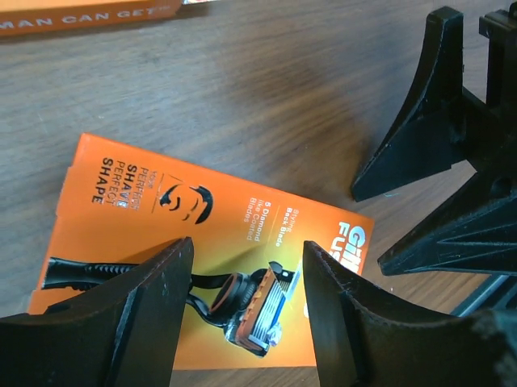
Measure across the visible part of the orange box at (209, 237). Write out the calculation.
Real size ≈ 8.1 cm
Edges: (180, 334), (228, 175)
Size in the image = √((228 − 180)² + (334 − 175)²) = 166 px
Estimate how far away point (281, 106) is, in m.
0.197
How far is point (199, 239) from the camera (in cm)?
15.4
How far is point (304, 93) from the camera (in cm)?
20.4
